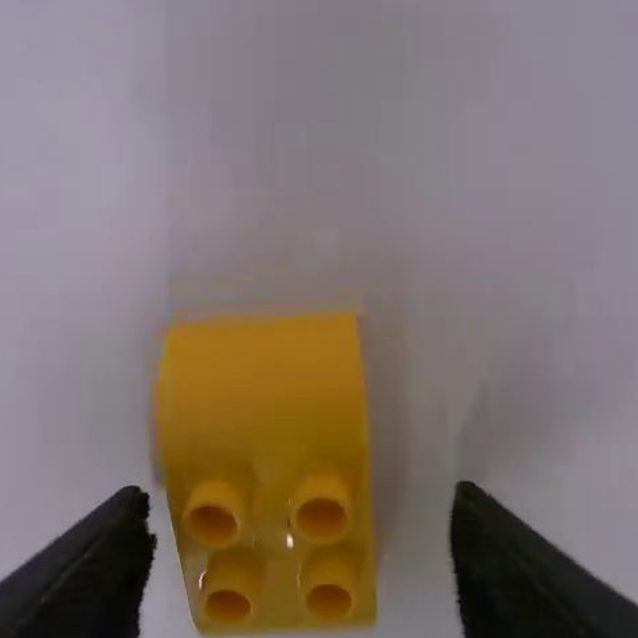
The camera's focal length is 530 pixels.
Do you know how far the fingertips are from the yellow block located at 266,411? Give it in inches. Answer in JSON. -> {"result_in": 1.2}
